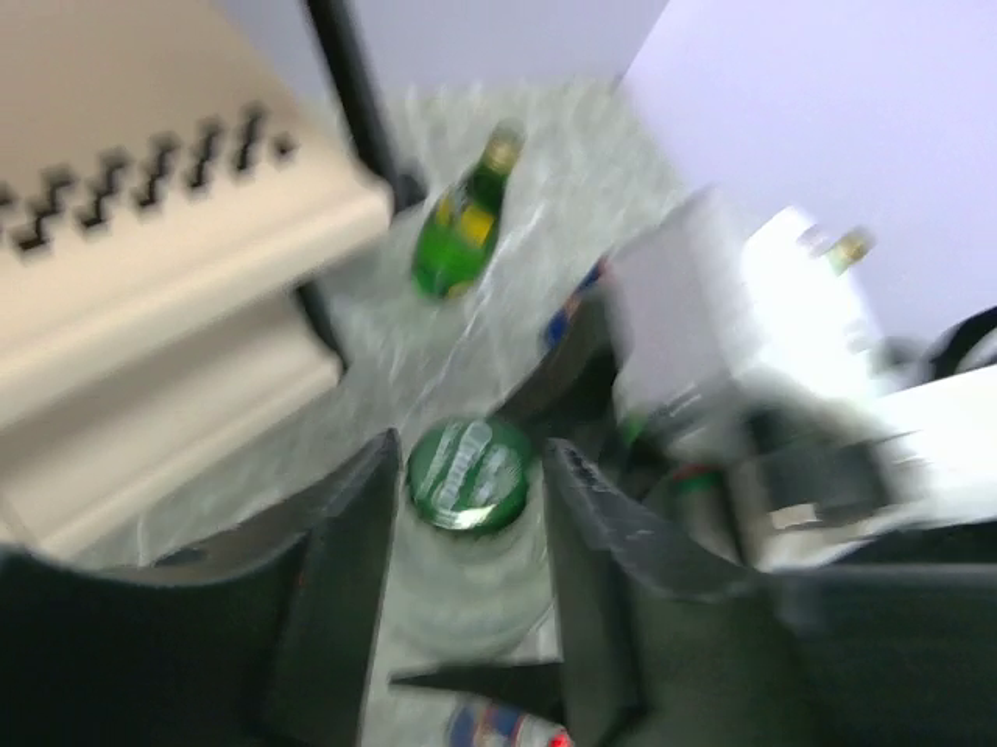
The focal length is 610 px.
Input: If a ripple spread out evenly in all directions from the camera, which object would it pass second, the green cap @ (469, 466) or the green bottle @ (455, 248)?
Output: the green bottle
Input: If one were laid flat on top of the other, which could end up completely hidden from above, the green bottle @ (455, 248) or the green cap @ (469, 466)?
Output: the green cap
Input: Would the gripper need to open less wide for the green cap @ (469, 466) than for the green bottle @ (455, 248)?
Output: yes
